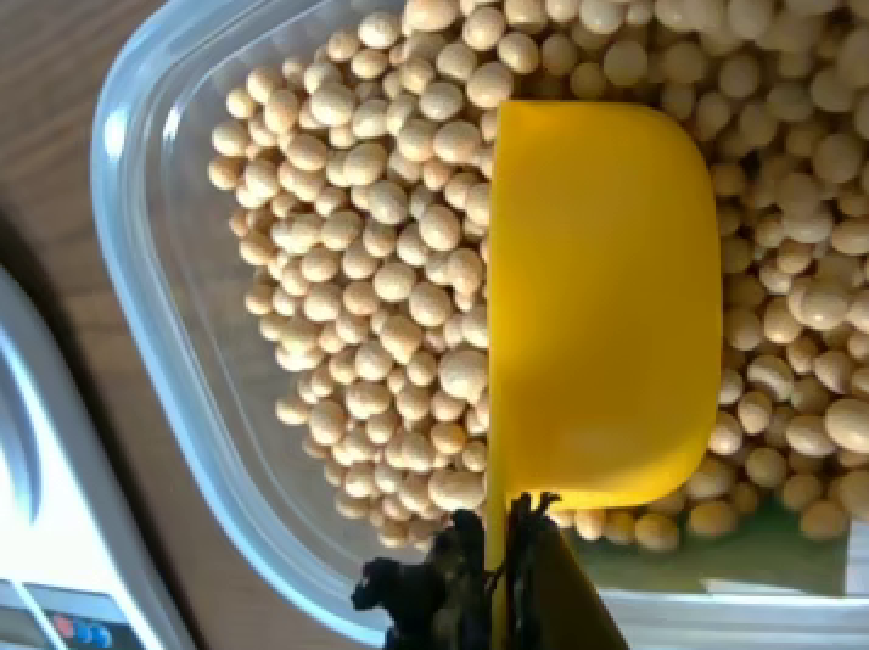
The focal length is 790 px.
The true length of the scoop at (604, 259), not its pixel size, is 5.5 centimetres.
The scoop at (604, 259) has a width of 3.1 centimetres.
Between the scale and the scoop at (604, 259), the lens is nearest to the scoop.
